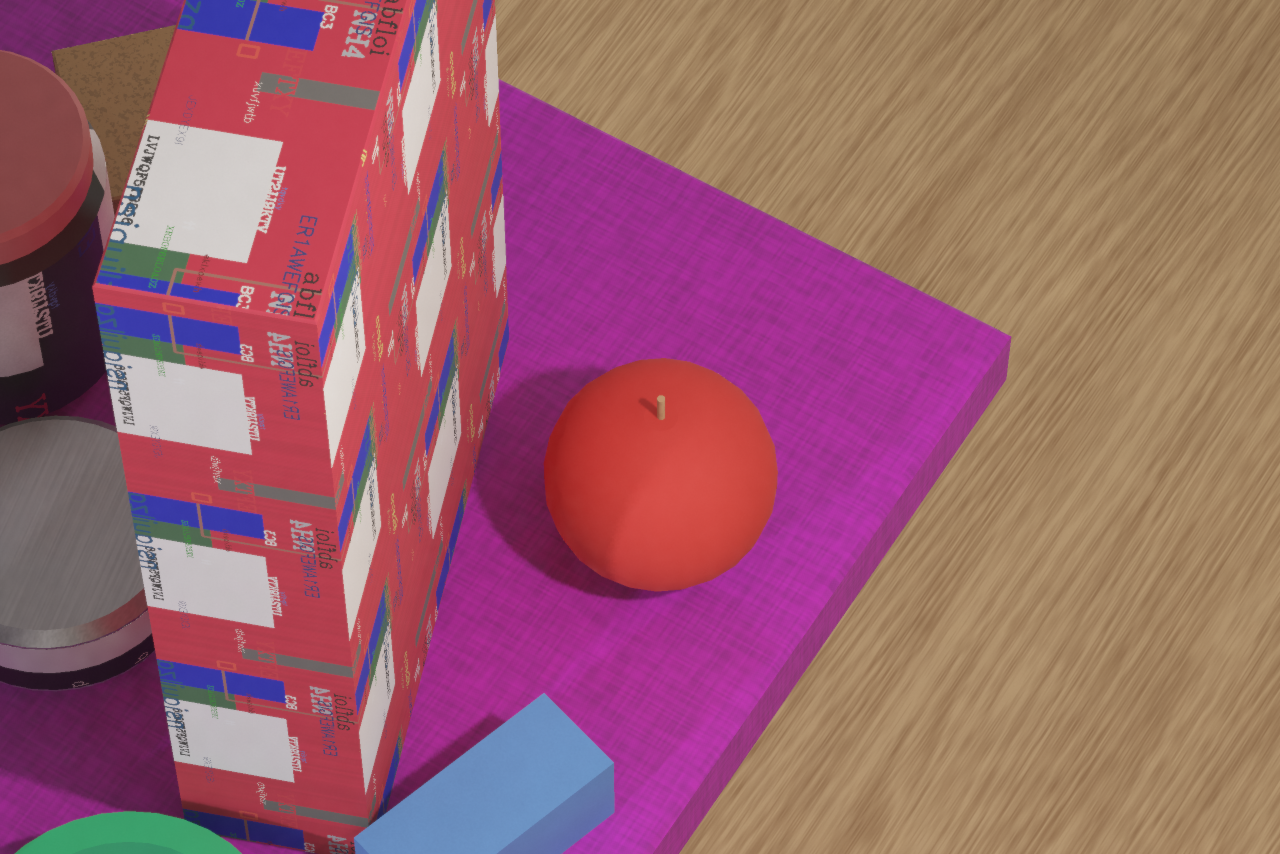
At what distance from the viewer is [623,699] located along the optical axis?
148.5cm

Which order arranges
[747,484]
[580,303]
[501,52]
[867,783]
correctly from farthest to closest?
[501,52]
[867,783]
[580,303]
[747,484]

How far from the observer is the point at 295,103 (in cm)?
123.9

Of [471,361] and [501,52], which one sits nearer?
[471,361]

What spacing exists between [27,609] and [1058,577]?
115.2 centimetres

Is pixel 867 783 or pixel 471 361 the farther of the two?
pixel 867 783

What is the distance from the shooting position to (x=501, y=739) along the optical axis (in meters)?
1.440

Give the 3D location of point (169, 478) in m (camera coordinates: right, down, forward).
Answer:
(-0.127, 0.014, 1.282)

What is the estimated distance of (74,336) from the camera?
151.1 cm

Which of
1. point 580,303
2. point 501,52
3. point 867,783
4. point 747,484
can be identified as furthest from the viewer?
point 501,52

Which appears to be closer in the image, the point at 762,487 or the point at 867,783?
the point at 762,487

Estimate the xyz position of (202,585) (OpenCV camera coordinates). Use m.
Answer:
(-0.122, 0.044, 1.328)

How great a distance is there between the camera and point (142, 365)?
123.6 centimetres

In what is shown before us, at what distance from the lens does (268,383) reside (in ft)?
4.040

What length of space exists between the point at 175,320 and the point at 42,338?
0.294 m

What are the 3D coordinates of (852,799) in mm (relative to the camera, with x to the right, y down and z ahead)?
(110, 193, 2465)

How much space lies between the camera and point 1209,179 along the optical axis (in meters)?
2.678

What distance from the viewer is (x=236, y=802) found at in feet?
4.713

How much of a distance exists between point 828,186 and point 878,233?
0.042 m

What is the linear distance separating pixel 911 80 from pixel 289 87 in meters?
1.497

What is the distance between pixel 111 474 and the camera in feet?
4.882

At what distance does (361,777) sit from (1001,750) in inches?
43.69

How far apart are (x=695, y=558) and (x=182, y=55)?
292 millimetres
